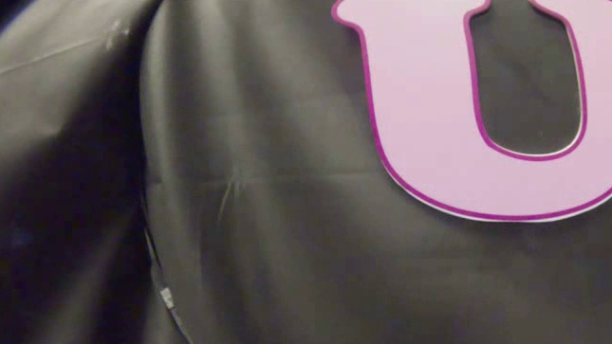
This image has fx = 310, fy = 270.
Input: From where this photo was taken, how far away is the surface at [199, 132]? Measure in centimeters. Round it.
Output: That's 36cm.
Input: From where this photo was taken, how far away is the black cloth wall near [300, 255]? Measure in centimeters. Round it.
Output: That's 34cm.
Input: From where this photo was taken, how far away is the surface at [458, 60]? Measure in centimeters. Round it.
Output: That's 26cm.
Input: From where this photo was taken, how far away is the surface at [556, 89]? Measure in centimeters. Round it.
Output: That's 22cm.
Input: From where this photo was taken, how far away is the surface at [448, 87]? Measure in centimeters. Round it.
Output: That's 26cm.
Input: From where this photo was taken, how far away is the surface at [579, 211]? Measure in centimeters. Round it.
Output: That's 22cm.
